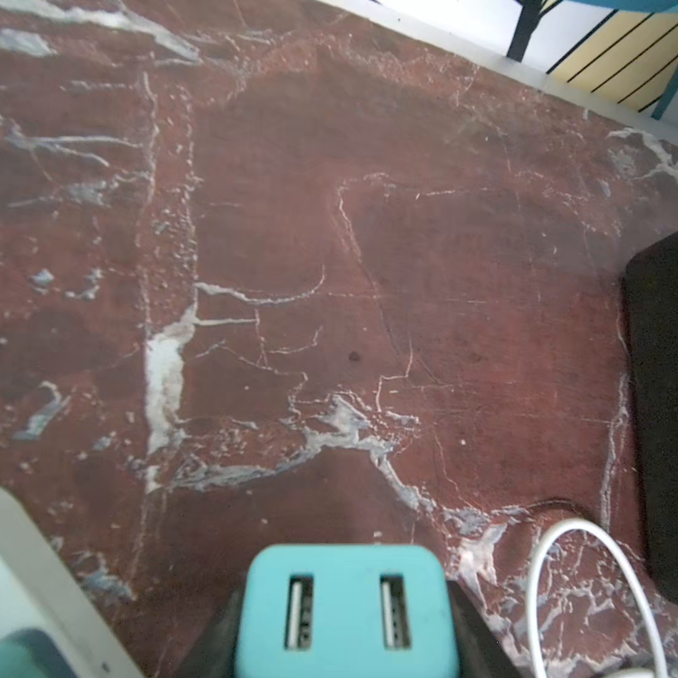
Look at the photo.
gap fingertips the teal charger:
25 mm
